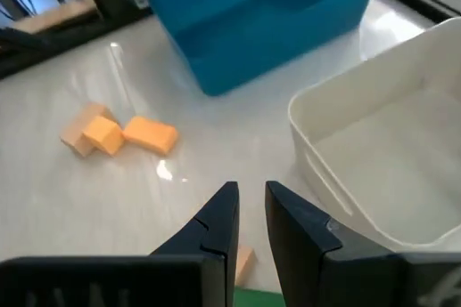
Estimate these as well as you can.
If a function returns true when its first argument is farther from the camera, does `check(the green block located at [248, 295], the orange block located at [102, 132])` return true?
no
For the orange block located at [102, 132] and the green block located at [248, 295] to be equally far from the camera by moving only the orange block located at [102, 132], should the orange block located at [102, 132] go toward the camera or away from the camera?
toward the camera
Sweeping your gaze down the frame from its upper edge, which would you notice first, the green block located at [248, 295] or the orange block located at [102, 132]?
the orange block
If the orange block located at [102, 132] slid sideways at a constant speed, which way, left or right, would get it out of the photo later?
right
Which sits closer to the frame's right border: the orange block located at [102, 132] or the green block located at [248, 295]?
the green block
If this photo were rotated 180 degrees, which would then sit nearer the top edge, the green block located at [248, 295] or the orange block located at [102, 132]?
the green block
